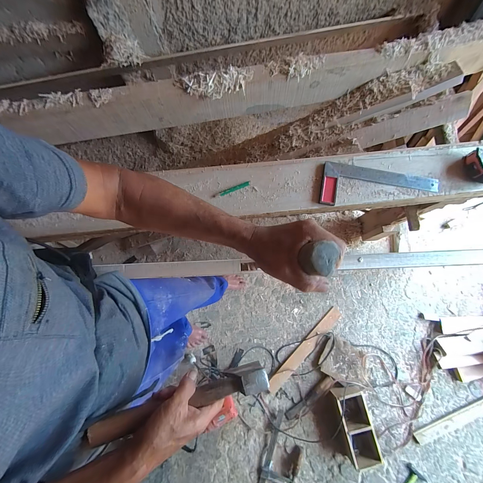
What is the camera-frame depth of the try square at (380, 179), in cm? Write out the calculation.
Edges: (322, 176), (438, 191)
Real span parallel to the image plane: about 31.4 cm
Apparent span = sqrt((438 - 322)^2 + (191 - 176)^2) = 117 px
Focal length: about 230 px
Depth = focal length * real span / apparent span = 230 * 31.4 / 117 = 61.7 cm
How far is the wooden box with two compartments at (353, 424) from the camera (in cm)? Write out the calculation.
Edges: (344, 387), (368, 469)
Real span parallel to the image plane: about 39.2 cm
Apparent span = sqrt((368 - 344)^2 + (469 - 387)^2) = 85 px
Depth = focal length * real span / apparent span = 230 * 39.2 / 85 = 106.1 cm
